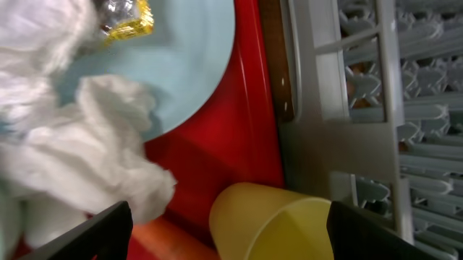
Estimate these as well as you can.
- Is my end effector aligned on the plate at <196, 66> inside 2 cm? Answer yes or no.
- No
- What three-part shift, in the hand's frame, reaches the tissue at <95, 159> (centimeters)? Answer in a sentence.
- Getting the fingertips onto the tissue at <95, 159> requires moving 6.9 cm to the left, 0.6 cm up and 3.0 cm forward.
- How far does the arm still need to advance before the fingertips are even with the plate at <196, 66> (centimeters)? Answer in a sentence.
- For the fingertips to be even with the plate at <196, 66>, the arm must advance 11.3 cm.
